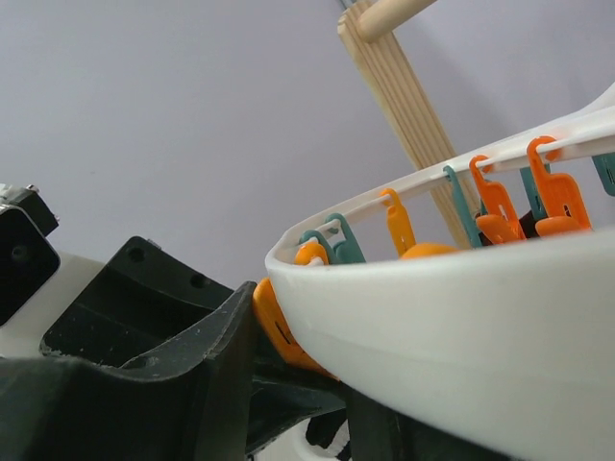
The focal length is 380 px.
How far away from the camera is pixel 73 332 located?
0.513 feet

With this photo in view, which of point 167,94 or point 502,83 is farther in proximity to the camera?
point 167,94

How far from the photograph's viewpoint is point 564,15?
425 millimetres

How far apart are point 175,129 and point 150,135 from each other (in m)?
0.047

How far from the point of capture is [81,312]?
0.161 metres

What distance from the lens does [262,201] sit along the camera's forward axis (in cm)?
76.9

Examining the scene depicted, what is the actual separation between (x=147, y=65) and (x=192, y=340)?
71.7 centimetres

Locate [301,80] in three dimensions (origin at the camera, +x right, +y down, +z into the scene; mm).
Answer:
(-12, -302, 739)

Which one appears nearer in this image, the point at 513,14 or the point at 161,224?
the point at 513,14

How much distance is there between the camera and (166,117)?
697mm

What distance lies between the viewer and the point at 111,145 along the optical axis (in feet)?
2.249

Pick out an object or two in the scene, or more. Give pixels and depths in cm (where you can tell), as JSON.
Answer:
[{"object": "peg", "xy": [274, 332], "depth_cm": 13.4}, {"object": "white fleck", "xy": [337, 441]}]

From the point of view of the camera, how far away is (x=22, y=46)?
2.050ft

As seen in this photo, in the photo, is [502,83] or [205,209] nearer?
[502,83]

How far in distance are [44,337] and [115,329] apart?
0.027 metres

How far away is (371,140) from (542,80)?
34.7 centimetres

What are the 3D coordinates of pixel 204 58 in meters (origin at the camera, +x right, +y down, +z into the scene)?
(-0.191, -0.325, 0.692)

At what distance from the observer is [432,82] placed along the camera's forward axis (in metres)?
0.691
